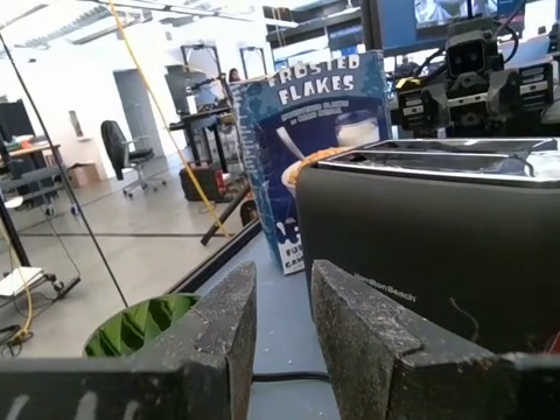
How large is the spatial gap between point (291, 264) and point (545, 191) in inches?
14.38

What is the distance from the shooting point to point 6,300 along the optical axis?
2.682 m

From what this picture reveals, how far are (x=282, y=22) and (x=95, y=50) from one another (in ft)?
9.349

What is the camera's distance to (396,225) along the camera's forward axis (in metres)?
0.260

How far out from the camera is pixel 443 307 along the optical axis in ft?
0.812

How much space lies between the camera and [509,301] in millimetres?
211

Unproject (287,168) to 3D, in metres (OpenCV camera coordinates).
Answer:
(0.009, -0.054, 0.498)

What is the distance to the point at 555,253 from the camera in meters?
0.190

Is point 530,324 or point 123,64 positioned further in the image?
point 123,64

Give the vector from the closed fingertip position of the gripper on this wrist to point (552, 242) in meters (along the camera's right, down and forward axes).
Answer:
(0.129, -0.005, 0.080)

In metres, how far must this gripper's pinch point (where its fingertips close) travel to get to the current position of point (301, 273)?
0.437

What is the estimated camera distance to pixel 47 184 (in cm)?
514.7

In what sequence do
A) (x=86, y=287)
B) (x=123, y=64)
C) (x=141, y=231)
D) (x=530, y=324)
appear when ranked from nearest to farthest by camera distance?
(x=530, y=324)
(x=86, y=287)
(x=141, y=231)
(x=123, y=64)

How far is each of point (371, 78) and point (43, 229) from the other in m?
4.961

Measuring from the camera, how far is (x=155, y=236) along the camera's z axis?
364.0 centimetres

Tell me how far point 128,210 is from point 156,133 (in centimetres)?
171.2

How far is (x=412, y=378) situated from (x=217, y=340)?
0.099 feet

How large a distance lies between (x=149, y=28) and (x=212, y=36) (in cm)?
88.7

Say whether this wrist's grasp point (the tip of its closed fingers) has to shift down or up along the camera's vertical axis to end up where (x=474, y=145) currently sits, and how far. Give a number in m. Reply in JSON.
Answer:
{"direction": "up", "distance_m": 0.071}

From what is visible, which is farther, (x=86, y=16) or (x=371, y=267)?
(x=86, y=16)

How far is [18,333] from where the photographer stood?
7.481ft

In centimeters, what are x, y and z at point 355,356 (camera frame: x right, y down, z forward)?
(1.5, 3.0, 7.9)

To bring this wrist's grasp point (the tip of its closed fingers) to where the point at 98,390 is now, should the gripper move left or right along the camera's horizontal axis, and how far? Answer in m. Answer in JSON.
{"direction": "left", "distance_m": 0.020}

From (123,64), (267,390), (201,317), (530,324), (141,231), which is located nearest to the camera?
(201,317)

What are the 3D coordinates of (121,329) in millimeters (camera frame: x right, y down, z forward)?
(-122, 92, 282)

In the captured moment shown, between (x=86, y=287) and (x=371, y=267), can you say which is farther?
(x=86, y=287)

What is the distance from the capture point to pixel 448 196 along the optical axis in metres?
0.229
